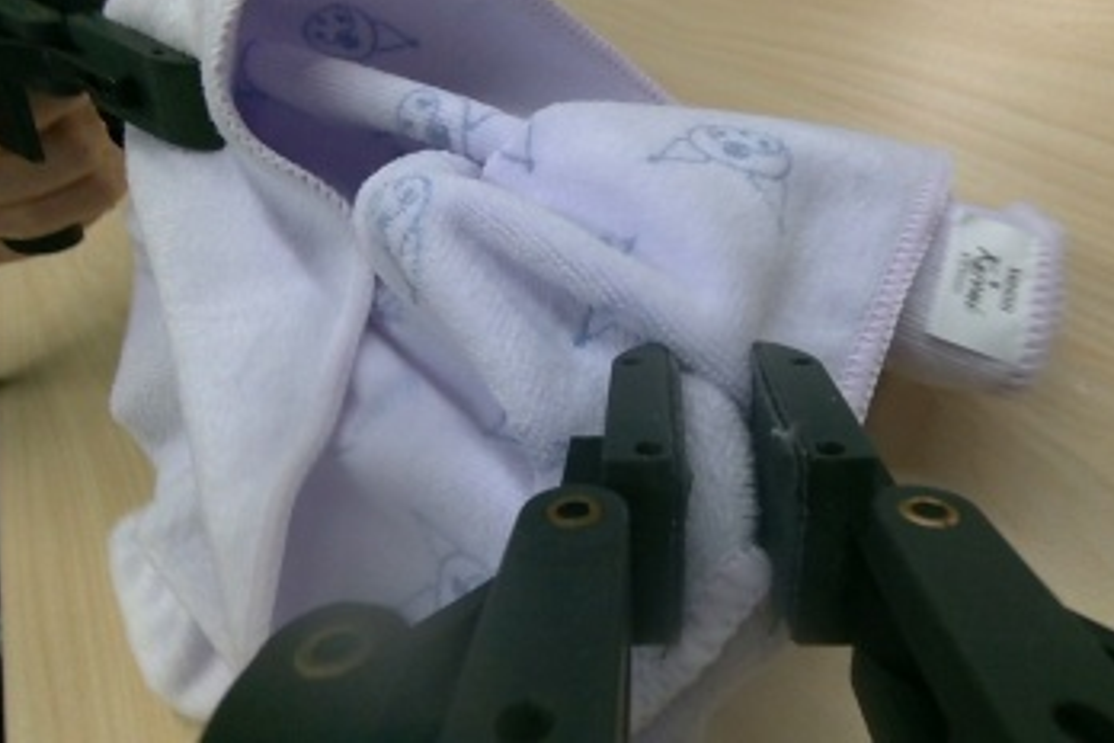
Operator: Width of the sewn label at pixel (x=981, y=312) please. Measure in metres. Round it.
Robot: Around 0.02 metres across.
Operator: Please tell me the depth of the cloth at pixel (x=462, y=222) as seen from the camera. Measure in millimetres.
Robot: It's 123 millimetres away.
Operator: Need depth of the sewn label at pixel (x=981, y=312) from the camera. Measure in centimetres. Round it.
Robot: Depth: 14 centimetres.
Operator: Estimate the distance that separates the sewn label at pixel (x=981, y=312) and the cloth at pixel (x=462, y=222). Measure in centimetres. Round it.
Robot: About 10 centimetres apart.
